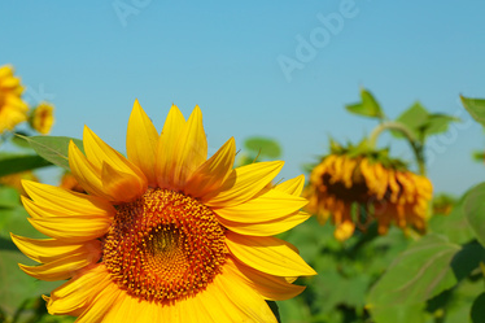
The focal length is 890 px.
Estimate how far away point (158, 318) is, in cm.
66.6
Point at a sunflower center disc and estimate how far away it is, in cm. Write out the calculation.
Pixel: (164, 247)
Edge pixels: (104, 253), (223, 239)
Size in pixels = sqrt((223 - 104)**2 + (253 - 239)**2) = 120 px
Real size ~ 9.2 cm
Distance from the camera = focal length * real size / size in pixels = 890 * 9.2 / 120 = 68.2 cm
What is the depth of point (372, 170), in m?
1.209
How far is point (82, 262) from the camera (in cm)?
65.5
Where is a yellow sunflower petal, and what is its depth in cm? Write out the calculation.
Pixel: (267, 225)
Edge pixels: (224, 226), (309, 217)
Size in pixels = sqrt((309 - 224)**2 + (226 - 217)**2) = 85 px
Real size ~ 6.1 cm
Distance from the camera = focal length * real size / size in pixels = 890 * 6.1 / 85 = 63.9 cm
